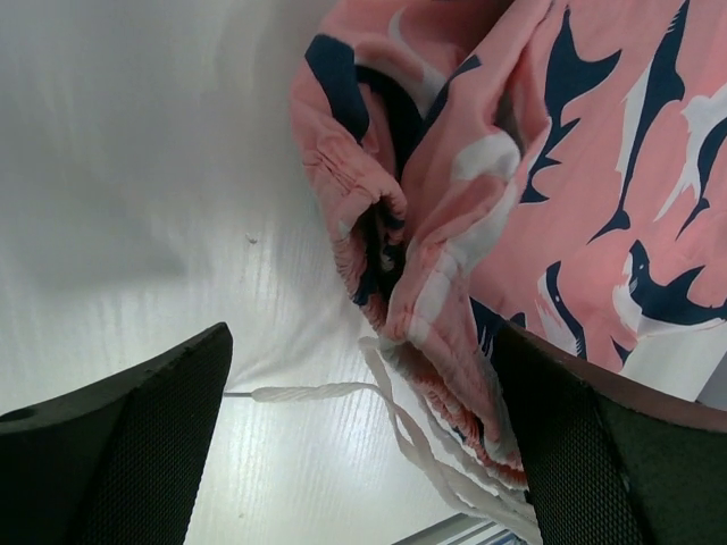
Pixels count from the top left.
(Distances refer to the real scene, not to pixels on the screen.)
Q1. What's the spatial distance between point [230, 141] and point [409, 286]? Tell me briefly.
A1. About 8cm, straight-line.

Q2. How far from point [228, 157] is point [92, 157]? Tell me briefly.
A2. Just about 4cm.

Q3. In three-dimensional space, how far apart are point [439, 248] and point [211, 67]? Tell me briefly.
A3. Just about 9cm.

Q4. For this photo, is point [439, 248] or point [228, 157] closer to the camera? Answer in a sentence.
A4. It's point [439, 248].

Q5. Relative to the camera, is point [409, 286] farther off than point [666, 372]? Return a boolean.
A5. false

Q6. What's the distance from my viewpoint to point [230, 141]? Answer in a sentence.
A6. Point [230, 141] sits about 15cm away.

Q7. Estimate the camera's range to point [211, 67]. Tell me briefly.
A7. 14cm, roughly.

